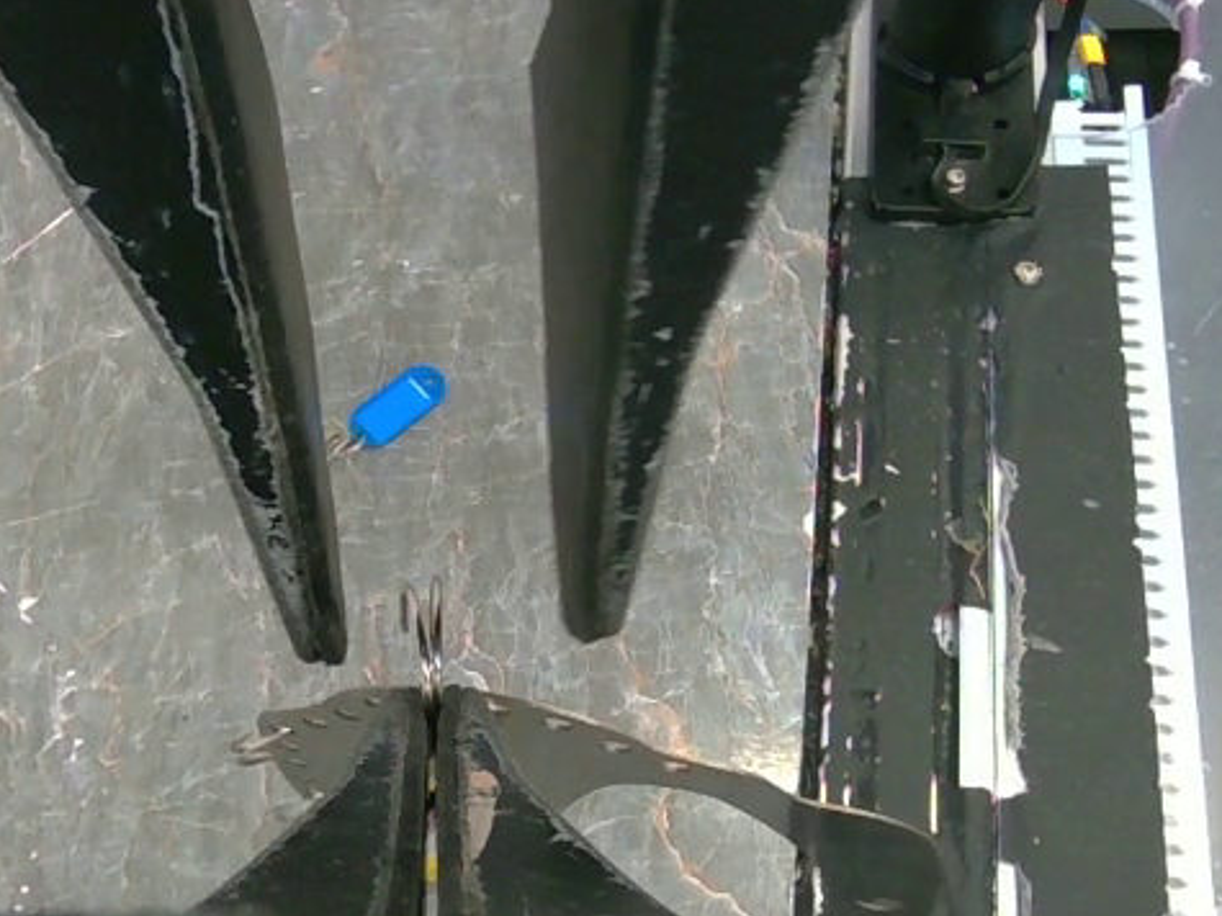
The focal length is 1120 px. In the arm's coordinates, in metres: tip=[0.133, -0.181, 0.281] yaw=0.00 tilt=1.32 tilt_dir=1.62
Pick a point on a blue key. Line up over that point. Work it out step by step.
Blue key: pixel (379, 420)
Going straight down, the gripper lands at: (432, 710)
Gap right in the picture: about -0.077 m
Gap up in the picture: about 0.222 m
Picture right, in the arm's axes = (cos(yaw), sin(yaw)) = (cos(0.00), sin(0.00)) = (1.000, 0.000)
Picture up, in the arm's axes = (-sin(yaw), cos(yaw)) = (0.000, 1.000)
Move = gap right * picture right + gap up * picture up = -0.077 * (1.000, 0.000) + 0.222 * (0.000, 1.000) = (-0.077, 0.222) m
New position = tip + move = (0.133, -0.181) + (-0.077, 0.222) = (0.056, 0.041) m
Length of the move = sqrt((-0.077)^2 + 0.222^2) = 0.235 m
Lined up to begin with (within 0.02 m)? 0.235 >= 0.02, so no
